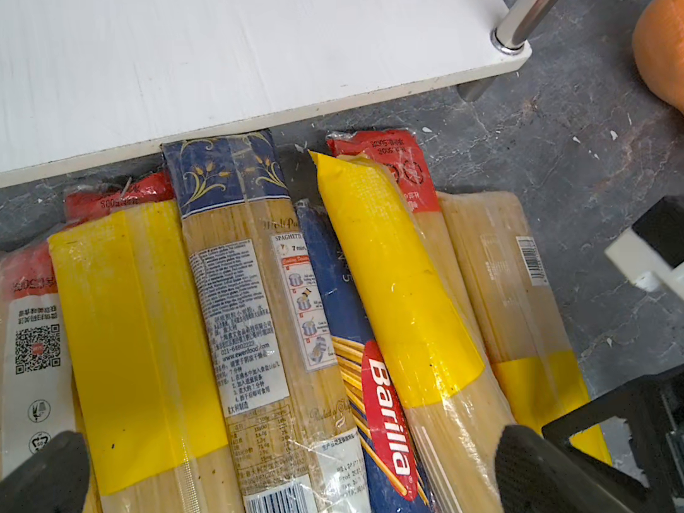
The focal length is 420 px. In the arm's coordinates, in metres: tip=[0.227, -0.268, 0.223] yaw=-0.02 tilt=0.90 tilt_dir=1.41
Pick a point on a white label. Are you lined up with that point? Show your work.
White label: at (251, 377)
Where the gripper would land, going straight down: (245, 442)
Offset right in the picture ≈ 0.002 m
Offset up in the picture ≈ 0.030 m
Picture right, in the arm's axes = (cos(yaw), sin(yaw)) = (cos(-0.02), sin(-0.02)) = (1.000, -0.020)
Picture up, in the arm's axes = (-sin(yaw), cos(yaw)) = (0.020, 1.000)
Move = offset right × picture right + offset up × picture up = 0.002 × (1.000, -0.020) + 0.030 × (0.020, 1.000) = (0.003, 0.030) m
New position = tip + move = (0.227, -0.268) + (0.003, 0.030) = (0.230, -0.238) m
Length of the move = √(0.003² + 0.030²) = 0.030 m
Lined up (within 0.02 m)? 0.030 ≥ 0.02, so no
